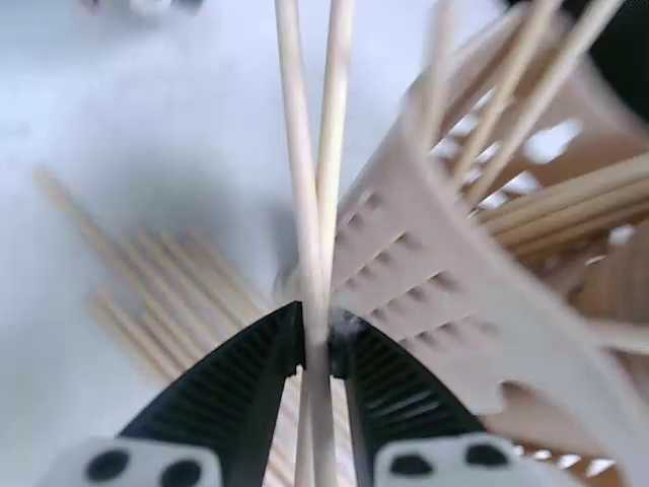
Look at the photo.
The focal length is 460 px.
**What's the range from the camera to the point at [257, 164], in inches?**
12.0

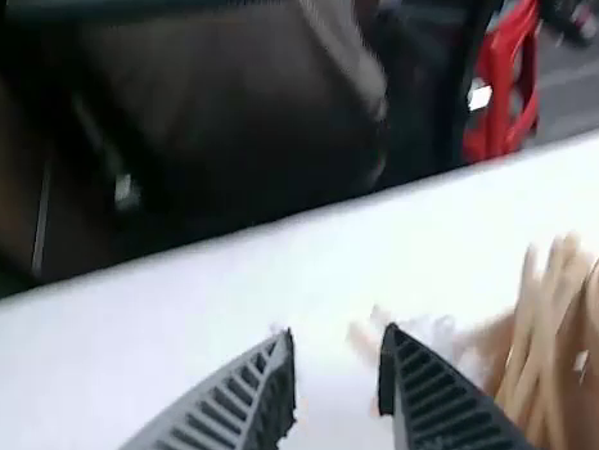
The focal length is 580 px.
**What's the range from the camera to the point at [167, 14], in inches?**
17.3

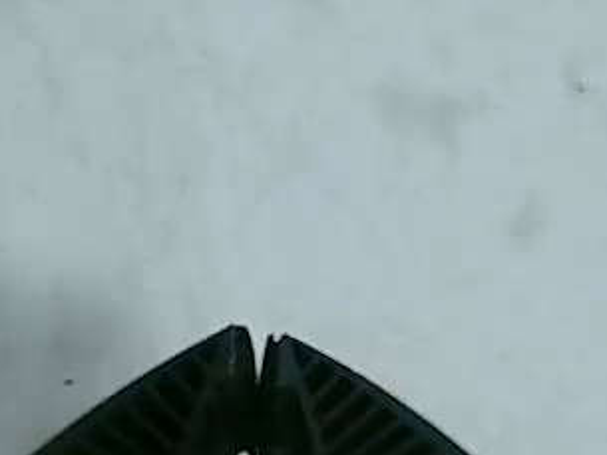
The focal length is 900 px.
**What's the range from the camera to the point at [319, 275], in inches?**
5.6

